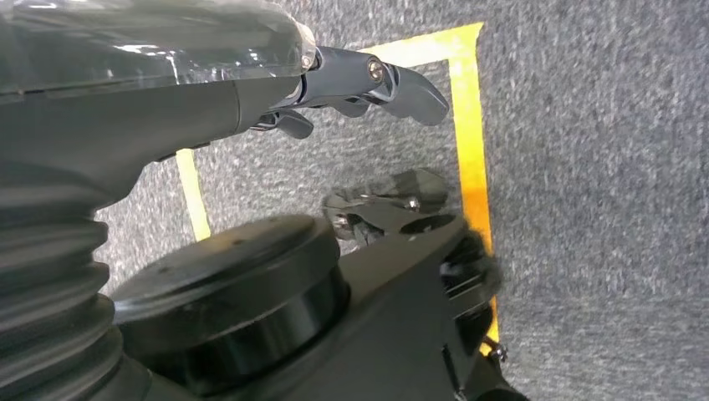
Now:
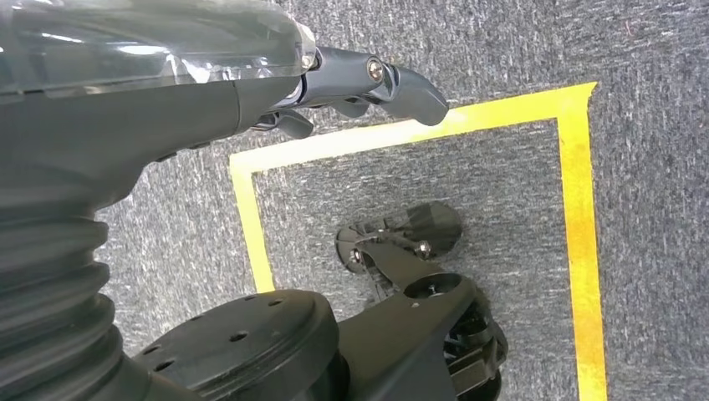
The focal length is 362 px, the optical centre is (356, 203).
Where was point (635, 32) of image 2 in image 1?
out of view
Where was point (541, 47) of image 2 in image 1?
out of view
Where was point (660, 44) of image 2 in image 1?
out of view
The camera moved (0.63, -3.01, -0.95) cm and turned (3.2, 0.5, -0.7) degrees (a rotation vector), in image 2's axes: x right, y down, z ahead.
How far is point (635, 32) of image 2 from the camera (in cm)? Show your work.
Same point in image 1: out of view, so can't triangulate
Estimated depth ≈ 41.2 cm
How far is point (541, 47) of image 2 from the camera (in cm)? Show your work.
Same point in image 1: out of view, so can't triangulate
Estimated depth ≈ 43.6 cm
